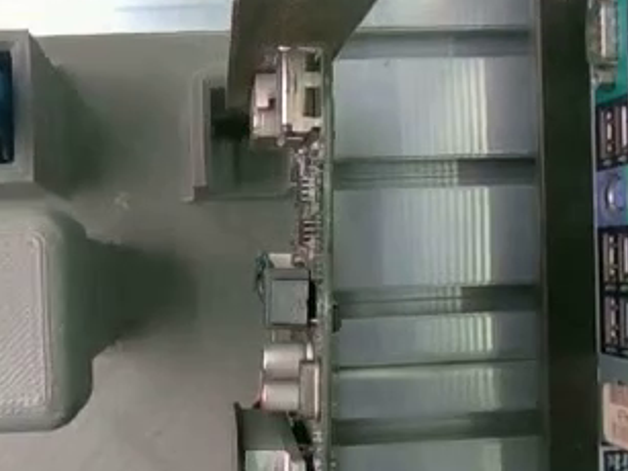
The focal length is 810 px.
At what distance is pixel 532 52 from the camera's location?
0.256 meters

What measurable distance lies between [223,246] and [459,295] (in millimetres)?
76

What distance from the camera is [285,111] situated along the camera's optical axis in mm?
134

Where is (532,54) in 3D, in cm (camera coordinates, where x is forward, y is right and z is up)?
(25.6, 6.6, 5.5)

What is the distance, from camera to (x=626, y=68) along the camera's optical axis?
22.8cm

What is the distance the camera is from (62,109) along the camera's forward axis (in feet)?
0.773

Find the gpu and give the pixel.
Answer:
[301,234]

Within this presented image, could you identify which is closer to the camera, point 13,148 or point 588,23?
point 13,148

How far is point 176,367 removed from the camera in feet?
0.792

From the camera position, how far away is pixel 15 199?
0.229 metres

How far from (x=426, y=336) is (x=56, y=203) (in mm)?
121

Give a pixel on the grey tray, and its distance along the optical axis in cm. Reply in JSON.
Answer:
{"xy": [142, 412], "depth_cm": 23.9}

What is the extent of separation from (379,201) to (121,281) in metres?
0.083

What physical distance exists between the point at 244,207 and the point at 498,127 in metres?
0.083

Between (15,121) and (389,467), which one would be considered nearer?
(15,121)

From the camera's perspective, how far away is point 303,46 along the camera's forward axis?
13.3cm

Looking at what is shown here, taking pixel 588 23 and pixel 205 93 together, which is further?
pixel 588 23

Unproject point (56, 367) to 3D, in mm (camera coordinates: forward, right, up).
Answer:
(100, -33, -17)

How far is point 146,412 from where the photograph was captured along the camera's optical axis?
24.0cm
